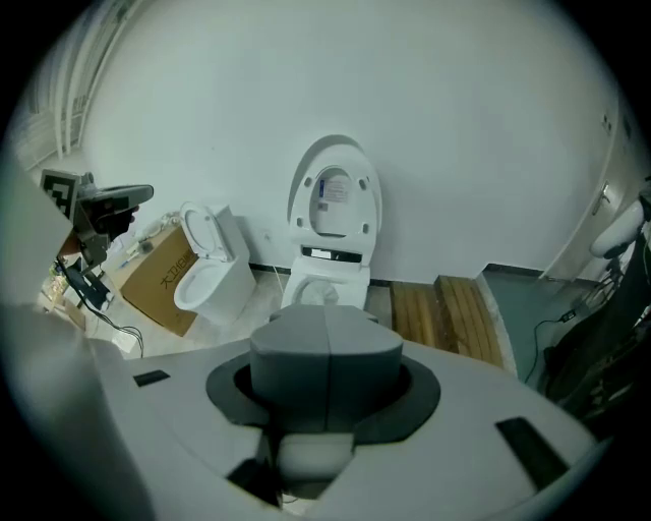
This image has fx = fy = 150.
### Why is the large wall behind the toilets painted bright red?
The wall isn't red; it is white.

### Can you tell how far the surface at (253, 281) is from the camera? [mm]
1229 millimetres

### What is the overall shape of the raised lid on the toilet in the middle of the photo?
Oval

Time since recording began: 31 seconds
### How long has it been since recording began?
31 seconds

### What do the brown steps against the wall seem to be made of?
Wooden planks

